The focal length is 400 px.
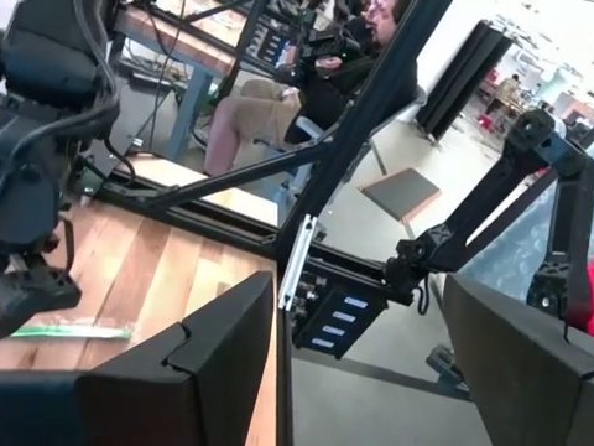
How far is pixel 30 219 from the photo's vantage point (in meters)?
0.290

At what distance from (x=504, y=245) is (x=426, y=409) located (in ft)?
3.799

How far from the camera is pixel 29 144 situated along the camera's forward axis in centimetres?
27.9

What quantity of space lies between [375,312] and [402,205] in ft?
9.383

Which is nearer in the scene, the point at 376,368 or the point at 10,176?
the point at 10,176

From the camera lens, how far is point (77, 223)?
0.582 m

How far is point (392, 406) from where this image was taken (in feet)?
5.761

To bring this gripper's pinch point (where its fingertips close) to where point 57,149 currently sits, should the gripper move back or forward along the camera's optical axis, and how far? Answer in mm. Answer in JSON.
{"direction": "forward", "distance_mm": 199}

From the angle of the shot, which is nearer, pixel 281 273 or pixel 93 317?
pixel 93 317

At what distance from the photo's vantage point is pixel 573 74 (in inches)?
164.79

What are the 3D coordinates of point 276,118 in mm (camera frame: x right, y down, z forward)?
(-97, -516, 1996)

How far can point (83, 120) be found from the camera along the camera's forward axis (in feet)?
1.049

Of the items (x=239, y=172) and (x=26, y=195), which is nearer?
(x=26, y=195)

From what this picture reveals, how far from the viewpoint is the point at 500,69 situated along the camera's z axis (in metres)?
4.677

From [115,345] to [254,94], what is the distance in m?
1.748

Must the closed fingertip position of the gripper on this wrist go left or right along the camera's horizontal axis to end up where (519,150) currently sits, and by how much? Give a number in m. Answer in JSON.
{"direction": "right", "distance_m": 0.326}

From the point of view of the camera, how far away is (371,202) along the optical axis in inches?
133.57

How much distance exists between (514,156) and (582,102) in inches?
184.43

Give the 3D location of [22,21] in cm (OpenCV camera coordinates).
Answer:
(-20.4, -15.0, 31.2)

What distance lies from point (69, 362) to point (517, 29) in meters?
5.479

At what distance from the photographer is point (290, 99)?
199.8 cm

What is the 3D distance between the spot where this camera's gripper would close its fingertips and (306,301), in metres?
0.688

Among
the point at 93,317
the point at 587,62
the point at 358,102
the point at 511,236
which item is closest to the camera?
the point at 93,317

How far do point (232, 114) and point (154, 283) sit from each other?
155.8 cm

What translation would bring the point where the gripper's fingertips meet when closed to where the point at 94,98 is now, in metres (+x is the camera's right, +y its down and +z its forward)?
(-0.180, -0.121, 0.226)

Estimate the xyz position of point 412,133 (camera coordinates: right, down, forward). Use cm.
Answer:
(153.9, -118.9, 523.2)

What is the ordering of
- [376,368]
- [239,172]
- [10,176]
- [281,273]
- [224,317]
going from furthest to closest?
[376,368]
[281,273]
[239,172]
[10,176]
[224,317]
